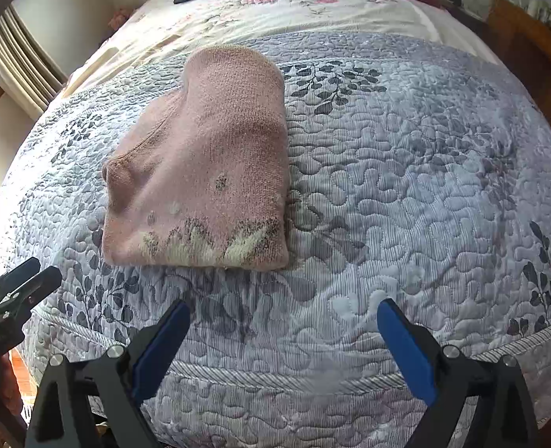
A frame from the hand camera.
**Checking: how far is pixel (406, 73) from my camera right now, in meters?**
That's 0.313 m.

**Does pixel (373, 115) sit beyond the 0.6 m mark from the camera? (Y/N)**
N.

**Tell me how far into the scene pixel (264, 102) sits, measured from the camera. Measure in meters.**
0.223 m, roughly.

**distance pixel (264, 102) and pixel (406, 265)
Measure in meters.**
I get 0.209 m.

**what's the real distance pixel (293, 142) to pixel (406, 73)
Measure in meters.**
Close to 0.261 m.

